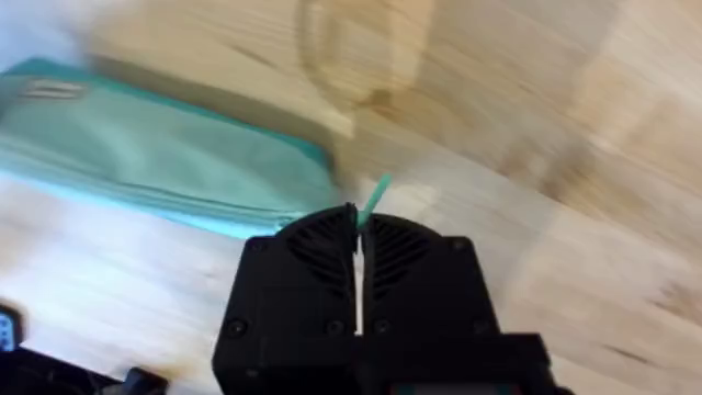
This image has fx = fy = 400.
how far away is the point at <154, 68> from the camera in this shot I'd say 26.8 cm.
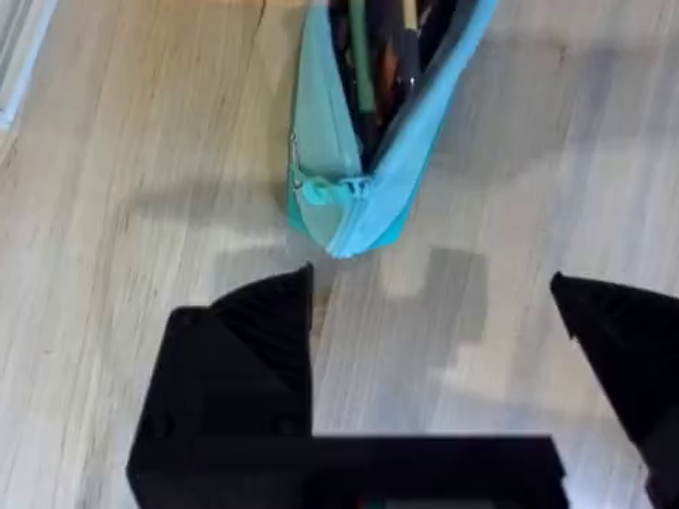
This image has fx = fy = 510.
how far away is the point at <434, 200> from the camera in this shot I'd say 36.8 cm.
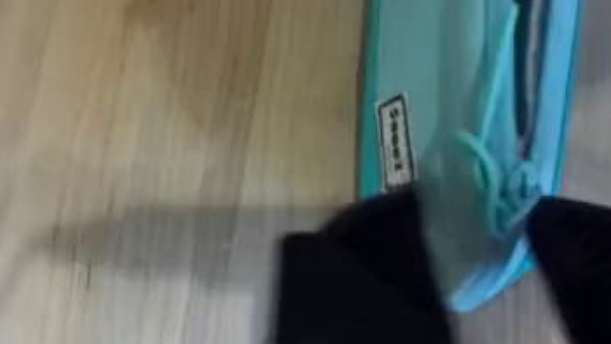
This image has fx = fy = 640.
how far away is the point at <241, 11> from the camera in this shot I'd say 28.1 cm.
